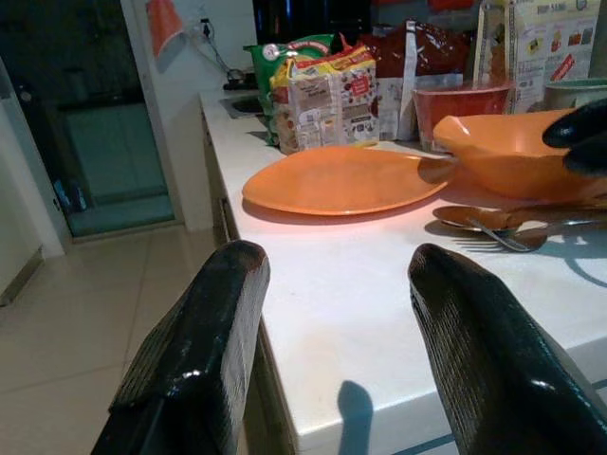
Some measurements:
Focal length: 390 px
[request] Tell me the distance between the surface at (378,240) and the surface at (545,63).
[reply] 41.8 centimetres
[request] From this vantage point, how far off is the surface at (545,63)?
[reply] 53.4 centimetres
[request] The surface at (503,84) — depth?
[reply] 51.7 centimetres
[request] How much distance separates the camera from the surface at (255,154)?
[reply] 62.2 centimetres
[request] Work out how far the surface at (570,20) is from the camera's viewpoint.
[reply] 52.4 centimetres
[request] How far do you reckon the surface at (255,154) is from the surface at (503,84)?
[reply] 37.1 centimetres
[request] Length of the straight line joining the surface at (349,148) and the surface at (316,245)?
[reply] 25.4 centimetres
